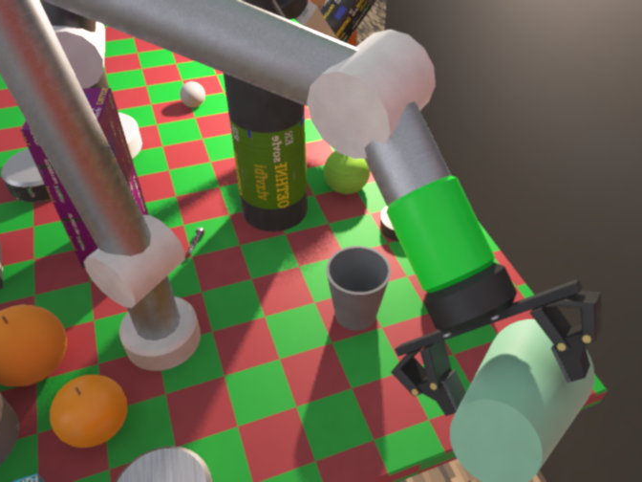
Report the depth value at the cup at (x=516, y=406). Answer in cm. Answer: 30.4 centimeters.
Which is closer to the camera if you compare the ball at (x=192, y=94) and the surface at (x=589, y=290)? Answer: The ball at (x=192, y=94).
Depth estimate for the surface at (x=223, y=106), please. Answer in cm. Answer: 96.5 centimeters.
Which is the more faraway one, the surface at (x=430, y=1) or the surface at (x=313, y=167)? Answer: The surface at (x=430, y=1).
